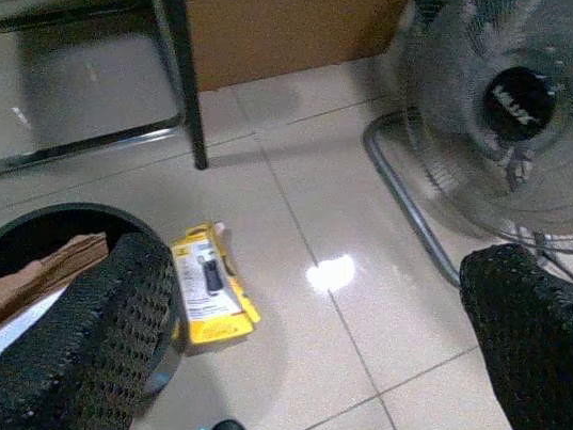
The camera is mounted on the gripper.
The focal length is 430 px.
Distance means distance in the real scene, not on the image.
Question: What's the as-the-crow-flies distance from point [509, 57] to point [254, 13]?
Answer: Approx. 43.6 centimeters.

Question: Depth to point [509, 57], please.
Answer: Approx. 57.3 centimeters.

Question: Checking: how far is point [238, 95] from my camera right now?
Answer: Approx. 92.0 centimeters.

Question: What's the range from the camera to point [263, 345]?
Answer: Approx. 70.8 centimeters.

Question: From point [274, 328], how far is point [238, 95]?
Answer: Approx. 49.3 centimeters.

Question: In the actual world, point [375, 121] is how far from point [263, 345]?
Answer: Approx. 51.1 centimeters.

